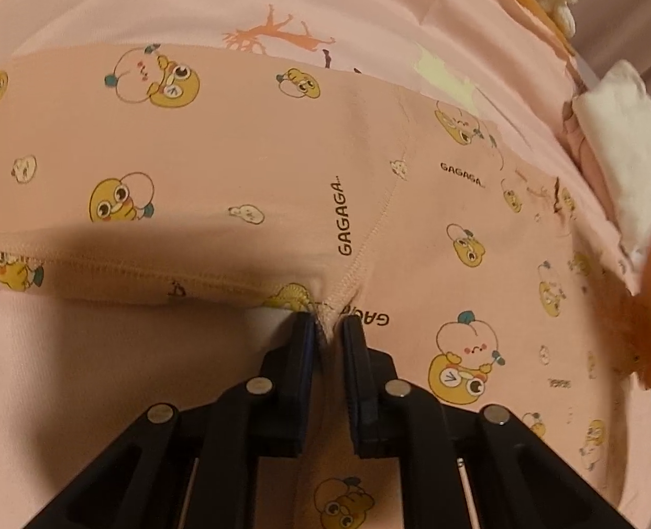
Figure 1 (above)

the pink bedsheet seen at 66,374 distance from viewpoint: 7.2 centimetres
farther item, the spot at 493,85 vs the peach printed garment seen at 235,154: the spot at 493,85
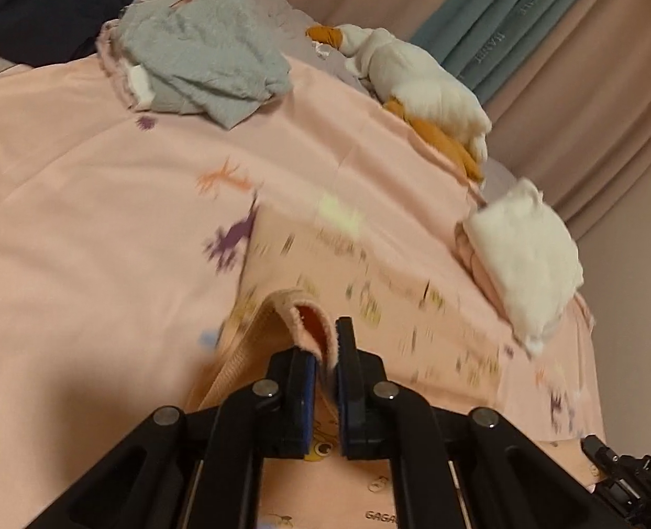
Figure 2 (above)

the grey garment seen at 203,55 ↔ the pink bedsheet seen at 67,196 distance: 27.3 centimetres
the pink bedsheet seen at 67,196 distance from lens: 19.0 centimetres
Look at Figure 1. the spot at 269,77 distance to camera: 14.1 centimetres
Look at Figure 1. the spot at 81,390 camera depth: 7.3 centimetres
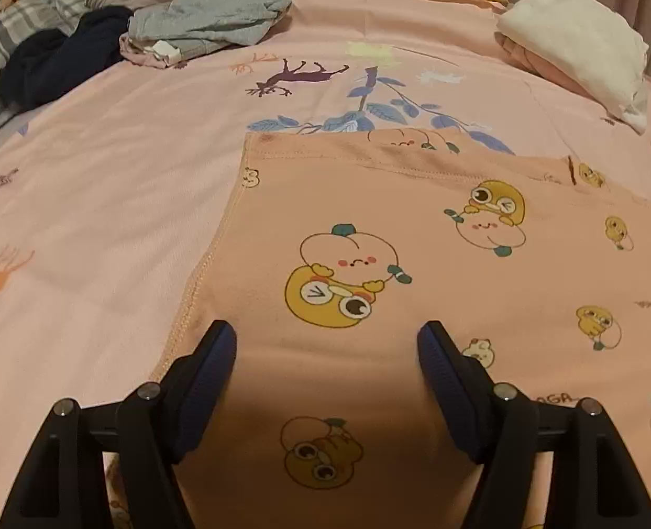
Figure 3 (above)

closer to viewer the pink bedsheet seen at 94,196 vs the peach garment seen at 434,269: the peach garment
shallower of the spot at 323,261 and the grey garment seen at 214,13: the spot at 323,261
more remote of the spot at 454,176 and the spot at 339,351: the spot at 454,176
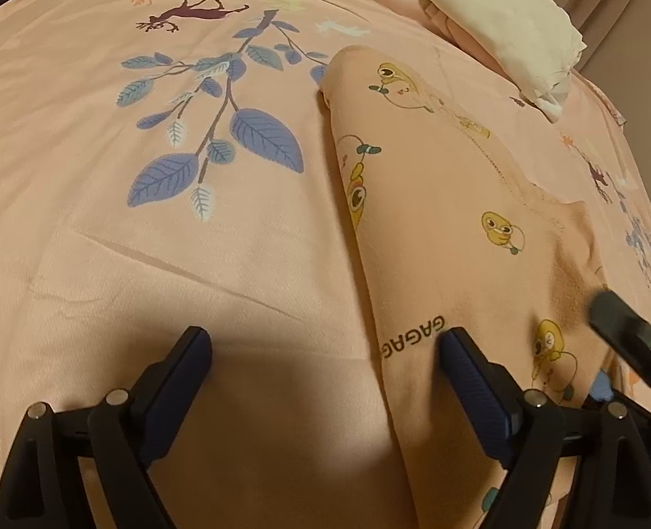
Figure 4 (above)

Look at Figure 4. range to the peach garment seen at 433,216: 12.7 centimetres
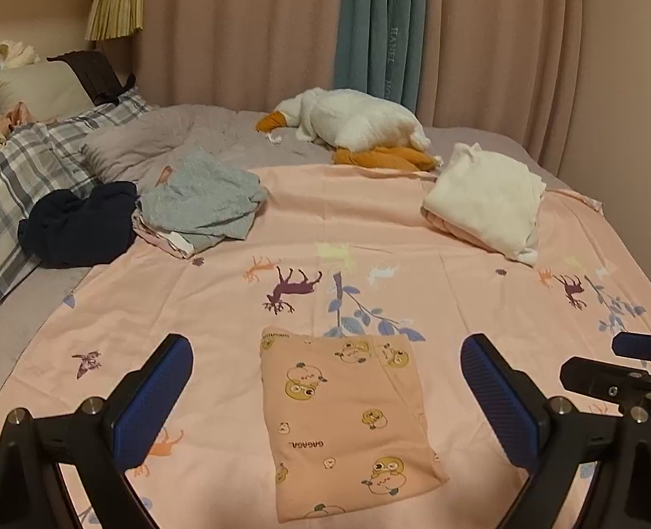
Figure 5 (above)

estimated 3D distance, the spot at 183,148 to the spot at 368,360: 91.8 centimetres
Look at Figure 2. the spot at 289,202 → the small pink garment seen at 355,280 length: 11.2 centimetres
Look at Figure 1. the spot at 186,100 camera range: 11.6 centimetres
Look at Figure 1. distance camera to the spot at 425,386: 11.7 centimetres
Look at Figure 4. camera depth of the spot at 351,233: 14.7 centimetres
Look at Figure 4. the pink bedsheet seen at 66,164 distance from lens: 11.4 centimetres
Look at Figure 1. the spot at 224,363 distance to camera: 9.6 centimetres
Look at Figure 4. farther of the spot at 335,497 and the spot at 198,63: the spot at 198,63
